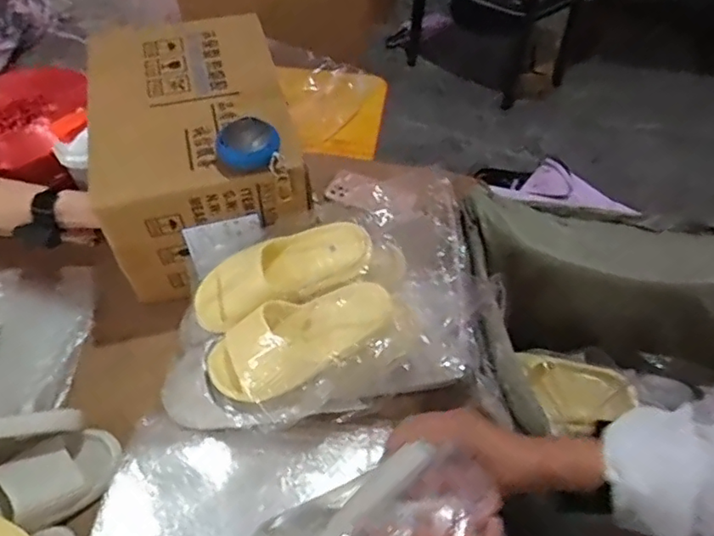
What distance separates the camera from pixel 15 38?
6.622 ft

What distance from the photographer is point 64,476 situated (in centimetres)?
69.1

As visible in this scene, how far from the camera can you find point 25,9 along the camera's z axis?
2.056m

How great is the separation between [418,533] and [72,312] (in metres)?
0.666

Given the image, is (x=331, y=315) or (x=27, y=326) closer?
(x=331, y=315)

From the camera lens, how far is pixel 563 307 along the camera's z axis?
91.5 centimetres

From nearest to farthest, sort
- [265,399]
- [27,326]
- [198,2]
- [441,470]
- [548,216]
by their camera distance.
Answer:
[441,470]
[265,399]
[27,326]
[548,216]
[198,2]

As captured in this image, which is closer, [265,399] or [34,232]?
[265,399]

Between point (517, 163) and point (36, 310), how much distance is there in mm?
1502

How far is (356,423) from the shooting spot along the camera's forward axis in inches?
30.47

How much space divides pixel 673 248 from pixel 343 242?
1.813ft

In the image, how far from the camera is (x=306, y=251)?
0.740m

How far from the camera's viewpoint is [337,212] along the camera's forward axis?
964mm

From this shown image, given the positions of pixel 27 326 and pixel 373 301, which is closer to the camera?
pixel 373 301

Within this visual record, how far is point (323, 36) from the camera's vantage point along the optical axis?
5.791 feet

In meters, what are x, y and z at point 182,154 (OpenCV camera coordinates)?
(-0.222, -0.144, 0.725)

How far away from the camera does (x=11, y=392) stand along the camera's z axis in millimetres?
787

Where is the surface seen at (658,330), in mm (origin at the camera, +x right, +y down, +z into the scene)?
(454, 93, 864)

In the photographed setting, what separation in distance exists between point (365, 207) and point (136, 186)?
1.271 feet

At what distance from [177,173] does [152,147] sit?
0.043 m

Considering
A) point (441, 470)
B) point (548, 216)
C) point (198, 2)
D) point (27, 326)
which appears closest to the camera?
point (441, 470)

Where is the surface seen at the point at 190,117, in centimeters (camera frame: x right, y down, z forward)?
(-23.1, -20.9, 79.4)

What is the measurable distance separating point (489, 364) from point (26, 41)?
6.781ft
